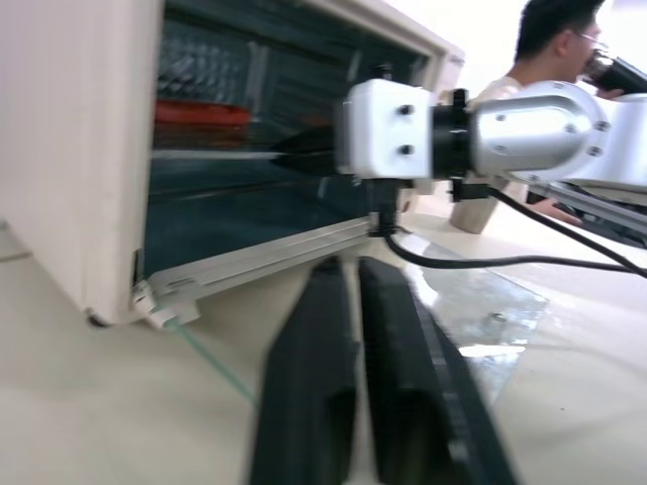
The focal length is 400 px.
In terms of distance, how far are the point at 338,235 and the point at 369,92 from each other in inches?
4.79

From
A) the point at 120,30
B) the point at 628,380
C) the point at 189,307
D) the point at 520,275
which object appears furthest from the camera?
the point at 520,275

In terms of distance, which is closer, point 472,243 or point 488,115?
point 488,115

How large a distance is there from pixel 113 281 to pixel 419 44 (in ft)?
0.865

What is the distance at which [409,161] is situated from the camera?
0.227 meters

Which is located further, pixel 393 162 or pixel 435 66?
pixel 435 66

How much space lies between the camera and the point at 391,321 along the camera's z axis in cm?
6.7

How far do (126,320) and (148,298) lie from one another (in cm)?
1.7

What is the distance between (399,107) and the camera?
0.217 m

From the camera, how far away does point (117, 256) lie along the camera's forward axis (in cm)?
17.9

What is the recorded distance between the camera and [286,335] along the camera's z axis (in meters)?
0.069

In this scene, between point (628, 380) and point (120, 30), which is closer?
point (120, 30)

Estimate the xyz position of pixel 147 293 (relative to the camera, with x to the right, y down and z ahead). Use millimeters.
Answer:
(-85, 24, 192)

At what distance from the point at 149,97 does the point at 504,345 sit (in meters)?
0.295

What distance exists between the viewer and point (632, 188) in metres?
0.217

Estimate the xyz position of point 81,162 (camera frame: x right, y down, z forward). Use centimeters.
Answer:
(-10.9, -3.7, 17.8)

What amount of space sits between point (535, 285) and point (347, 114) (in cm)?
30.8

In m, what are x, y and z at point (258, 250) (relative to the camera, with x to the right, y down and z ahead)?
(-0.041, 0.004, 0.252)

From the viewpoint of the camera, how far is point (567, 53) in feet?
2.927

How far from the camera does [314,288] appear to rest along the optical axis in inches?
3.05

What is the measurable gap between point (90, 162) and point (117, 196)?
0.025 metres

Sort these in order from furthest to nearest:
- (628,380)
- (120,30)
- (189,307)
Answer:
(628,380), (189,307), (120,30)

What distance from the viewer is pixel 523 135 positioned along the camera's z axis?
215 millimetres
